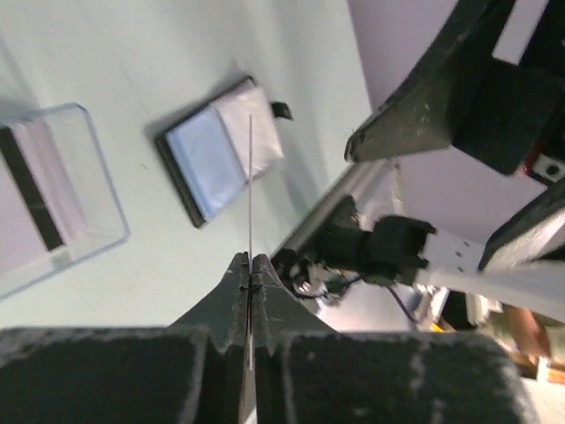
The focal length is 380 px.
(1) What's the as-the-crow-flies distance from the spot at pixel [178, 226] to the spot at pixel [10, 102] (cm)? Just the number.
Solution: 17.2
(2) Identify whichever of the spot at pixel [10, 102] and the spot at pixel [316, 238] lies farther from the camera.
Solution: spot at pixel [316, 238]
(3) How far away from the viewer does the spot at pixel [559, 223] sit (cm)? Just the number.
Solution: 13.3
